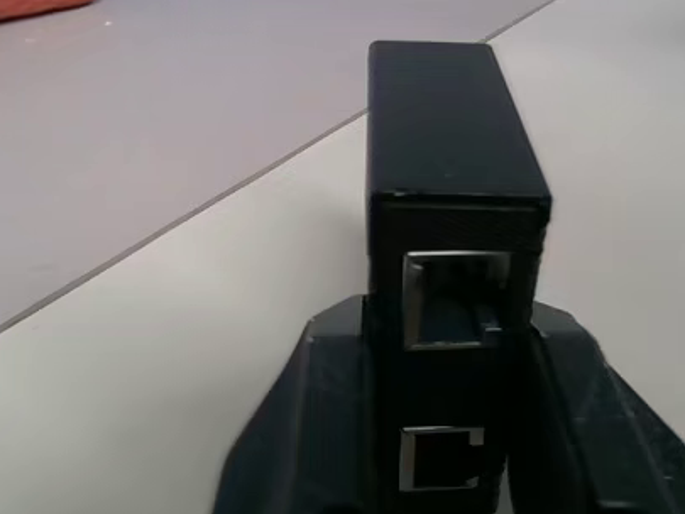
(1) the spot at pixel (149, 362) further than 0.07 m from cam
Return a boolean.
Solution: True
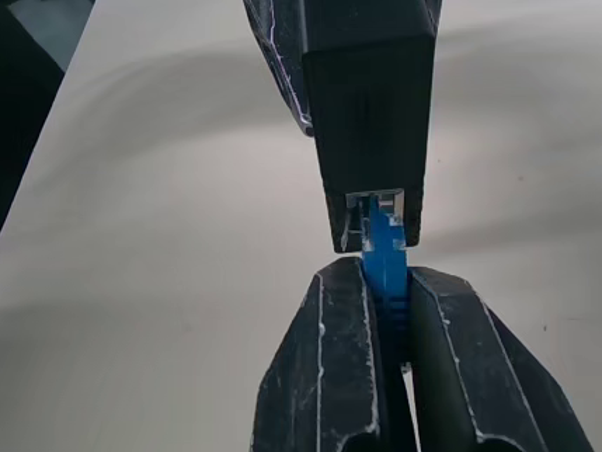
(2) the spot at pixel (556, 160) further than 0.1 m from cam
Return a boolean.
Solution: True
